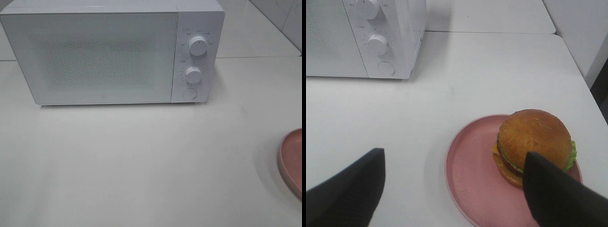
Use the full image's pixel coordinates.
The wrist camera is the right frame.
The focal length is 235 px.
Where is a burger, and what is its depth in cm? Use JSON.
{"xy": [535, 146], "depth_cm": 30.8}
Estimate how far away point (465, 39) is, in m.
0.658
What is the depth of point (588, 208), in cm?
7.4
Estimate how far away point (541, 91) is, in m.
0.509
